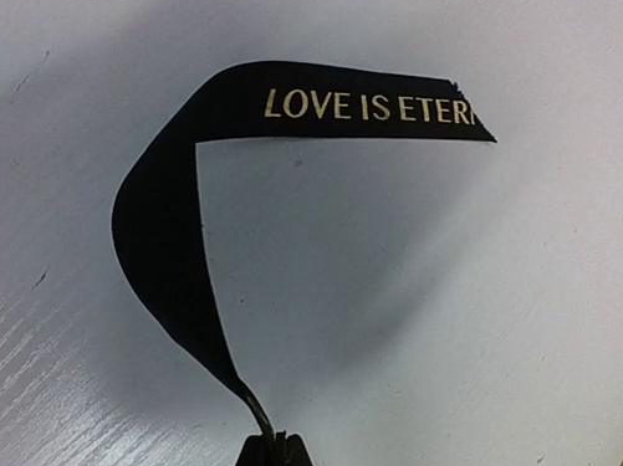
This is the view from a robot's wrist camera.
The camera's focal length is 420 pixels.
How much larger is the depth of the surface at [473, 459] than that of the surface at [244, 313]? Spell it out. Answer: Three centimetres
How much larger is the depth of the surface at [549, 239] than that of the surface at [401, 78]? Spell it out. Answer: Three centimetres
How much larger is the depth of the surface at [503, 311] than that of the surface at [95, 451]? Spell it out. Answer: Five centimetres
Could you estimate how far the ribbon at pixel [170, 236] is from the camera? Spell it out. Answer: Thirteen centimetres
